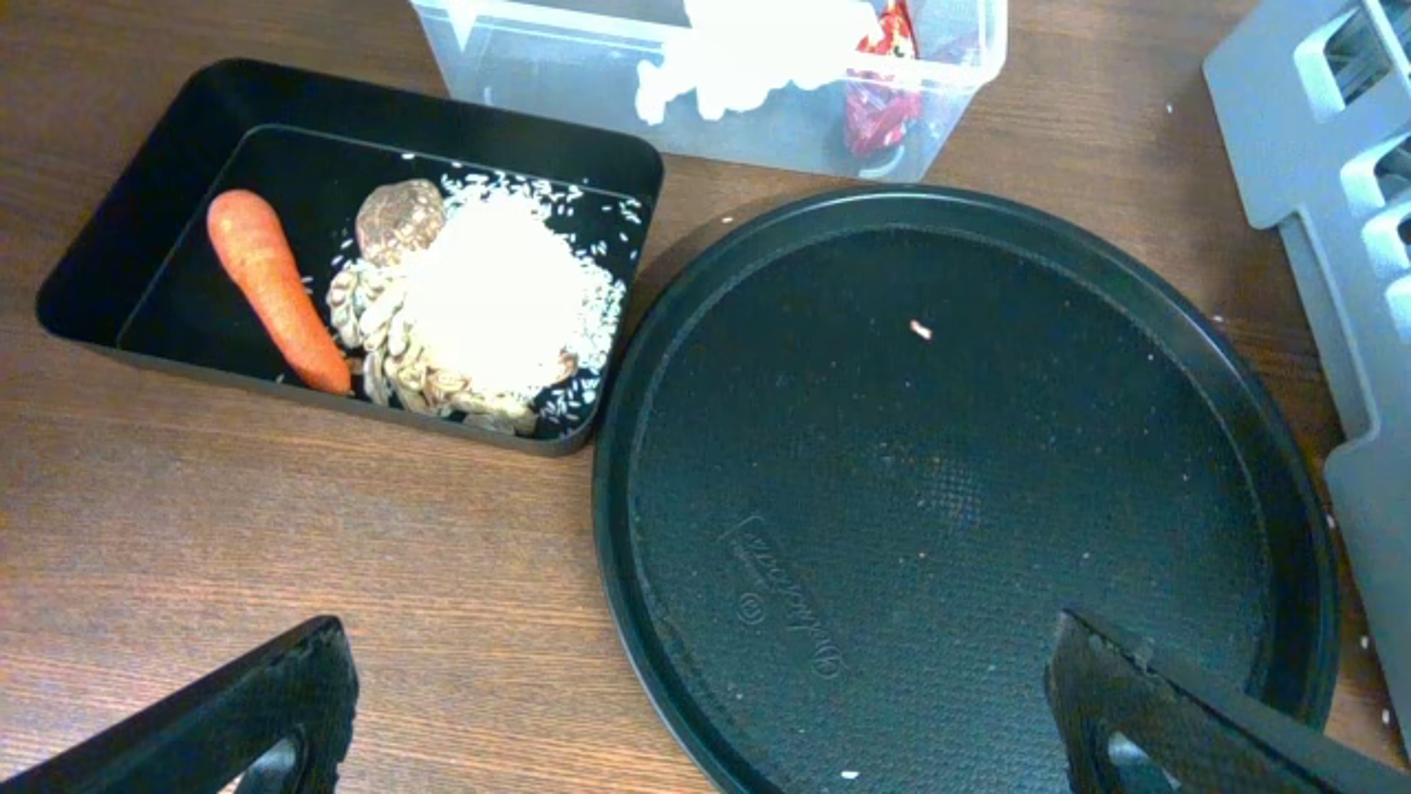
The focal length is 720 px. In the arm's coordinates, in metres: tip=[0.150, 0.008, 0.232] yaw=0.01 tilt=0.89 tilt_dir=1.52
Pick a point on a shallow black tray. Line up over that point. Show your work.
Shallow black tray: pixel (885, 486)
Going straight down, the gripper lands at: (664, 706)
Error right in the image ≈ 0.108 m
Error up in the image ≈ 0.105 m
Image right, in the arm's axes = (cos(yaw), sin(yaw)) = (cos(0.01), sin(0.01)) = (1.000, 0.010)
Image up, in the arm's axes = (-sin(yaw), cos(yaw)) = (-0.010, 1.000)
Move = error right * image right + error up * image up = 0.108 * (1.000, 0.010) + 0.105 * (-0.010, 1.000) = (0.107, 0.106) m
Target = tip + move = (0.150, 0.008) + (0.107, 0.106) = (0.257, 0.114) m
Distance to move = sqrt(0.107^2 + 0.106^2) = 0.151 m
Lined up before the move (within 0.02 m)? 0.151 >= 0.02, so no
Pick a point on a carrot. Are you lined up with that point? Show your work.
Carrot: pixel (243, 228)
Going straight down, the gripper lands at: (664, 706)
Error right in the image ≈ -0.218 m
Error up in the image ≈ 0.215 m
Image right, in the arm's axes = (cos(yaw), sin(yaw)) = (cos(0.01), sin(0.01)) = (1.000, 0.010)
Image up, in the arm's axes = (-sin(yaw), cos(yaw)) = (-0.010, 1.000)
Move = error right * image right + error up * image up = -0.218 * (1.000, 0.010) + 0.215 * (-0.010, 1.000) = (-0.220, 0.213) m
Target = tip + move = (0.150, 0.008) + (-0.220, 0.213) = (-0.070, 0.221) m
Distance to move = sqrt((-0.220)^2 + 0.213^2) = 0.306 m
Lined up (within 0.02 m)? 0.306 >= 0.02, so no
